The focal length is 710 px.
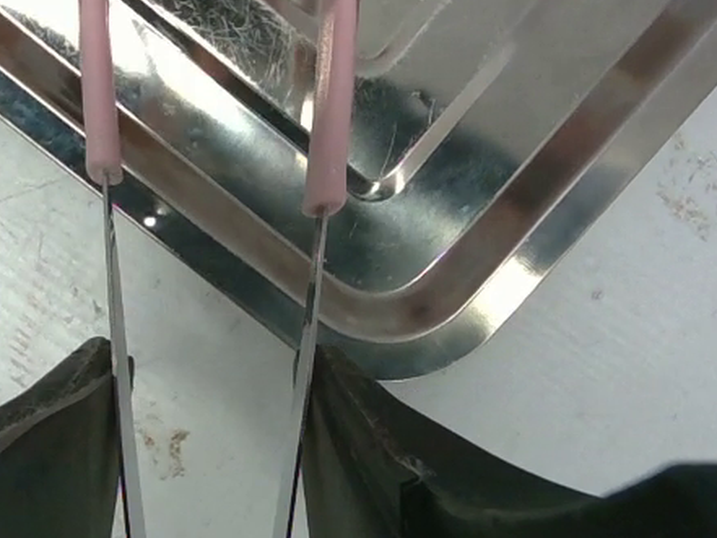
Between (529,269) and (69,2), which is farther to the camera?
(529,269)

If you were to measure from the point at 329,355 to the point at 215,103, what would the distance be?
8.3 cm

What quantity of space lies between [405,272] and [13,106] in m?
0.111

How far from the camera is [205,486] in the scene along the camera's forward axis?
199 mm

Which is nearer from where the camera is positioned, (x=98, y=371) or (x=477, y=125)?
(x=98, y=371)

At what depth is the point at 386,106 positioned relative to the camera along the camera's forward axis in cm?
18.8

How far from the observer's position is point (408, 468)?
0.081 metres

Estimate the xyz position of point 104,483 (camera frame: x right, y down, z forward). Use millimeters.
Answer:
(-43, 37, 115)

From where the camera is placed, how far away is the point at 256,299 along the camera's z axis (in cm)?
18.4

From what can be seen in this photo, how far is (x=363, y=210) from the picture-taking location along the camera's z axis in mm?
192

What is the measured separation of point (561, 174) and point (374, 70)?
5.6 centimetres

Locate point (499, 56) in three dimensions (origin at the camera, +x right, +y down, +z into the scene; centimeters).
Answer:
(3.5, -5.5, 19.1)

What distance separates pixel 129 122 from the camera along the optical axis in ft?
0.574

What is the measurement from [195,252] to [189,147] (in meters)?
0.028

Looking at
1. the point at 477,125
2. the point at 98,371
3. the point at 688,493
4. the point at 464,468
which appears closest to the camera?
the point at 688,493

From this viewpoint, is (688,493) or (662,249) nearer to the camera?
(688,493)

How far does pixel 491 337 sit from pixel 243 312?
6.9cm

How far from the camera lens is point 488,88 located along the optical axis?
192 millimetres

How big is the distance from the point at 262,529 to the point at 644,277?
5.04 inches

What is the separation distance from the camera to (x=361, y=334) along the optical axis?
19.4cm

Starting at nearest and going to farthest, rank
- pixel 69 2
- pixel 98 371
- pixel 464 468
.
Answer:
pixel 464 468 < pixel 98 371 < pixel 69 2

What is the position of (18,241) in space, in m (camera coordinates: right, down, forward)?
(-0.091, -0.007, 0.176)

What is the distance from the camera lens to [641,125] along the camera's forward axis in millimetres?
194
